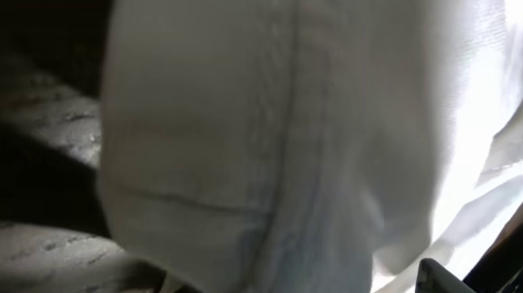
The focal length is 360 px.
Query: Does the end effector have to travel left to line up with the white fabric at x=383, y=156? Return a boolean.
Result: false
